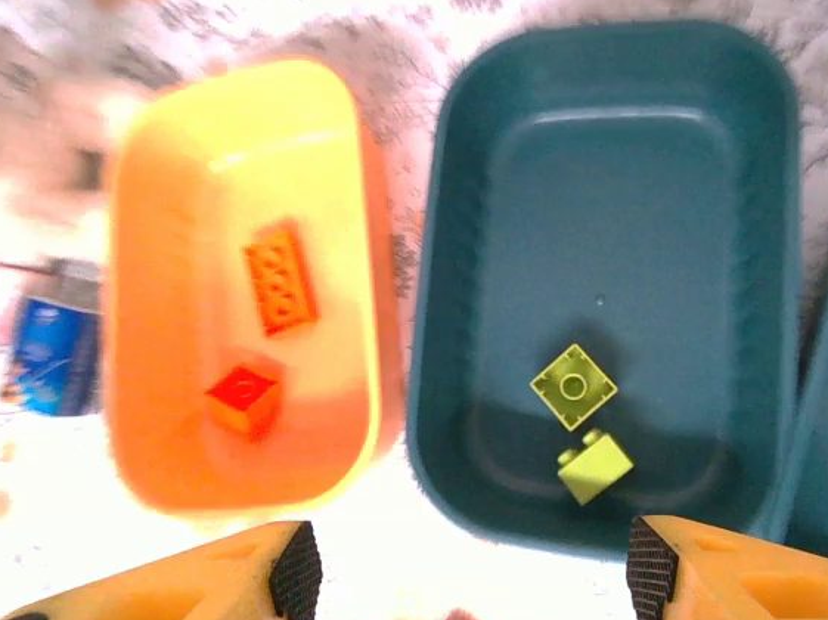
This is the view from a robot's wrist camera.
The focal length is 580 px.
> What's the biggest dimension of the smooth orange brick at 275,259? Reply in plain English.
Measured end to end, the smooth orange brick at 275,259 is approximately 6.3 cm.
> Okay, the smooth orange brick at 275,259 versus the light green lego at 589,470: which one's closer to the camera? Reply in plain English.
Of the smooth orange brick at 275,259 and the light green lego at 589,470, nearest the camera position is the light green lego.
